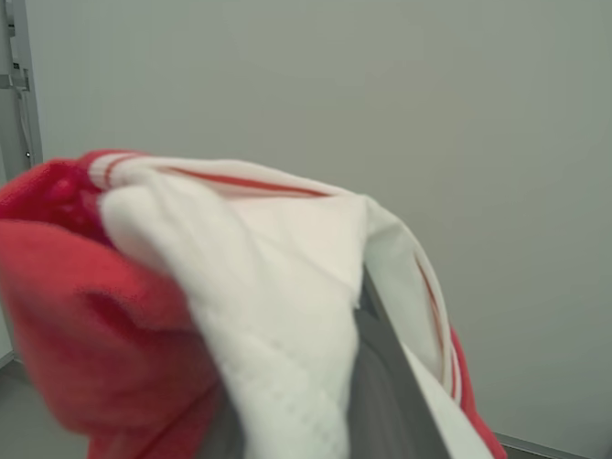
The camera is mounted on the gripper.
Q1. From where this photo was taken, how far away is the point at (100, 26)? Use a full sentence.
A1. The point at (100, 26) appears at a camera distance of 613 millimeters.

Q2. Work out whether the point at (591, 50) or the point at (534, 391) is the more distant one. Use a full sentence.
A2. Of the point at (591, 50) and the point at (534, 391), the more remote from the camera is the point at (534, 391).

Q3. Which sits further from the lens, the point at (496, 55) or the point at (499, 262)? Use a full sentence.
A3. Looking at the point at (499, 262) and the point at (496, 55), the one further back is the point at (499, 262).

Q4. Tell me the distance from the viewpoint to the point at (573, 451). Use a full sentence.
A4. The distance between the lens and the point at (573, 451) is 665 millimeters.

Q5. Estimate, in the real 3D scene, the distance from the point at (433, 97) to the point at (534, 391). Use a full sentence.
A5. Measured in 3D, the distance from the point at (433, 97) to the point at (534, 391) is 444 millimeters.

Q6. Along the viewing direction, how far away is the point at (433, 97)? Use a full sentence.
A6. The camera sees the point at (433, 97) at a depth of 534 millimeters.

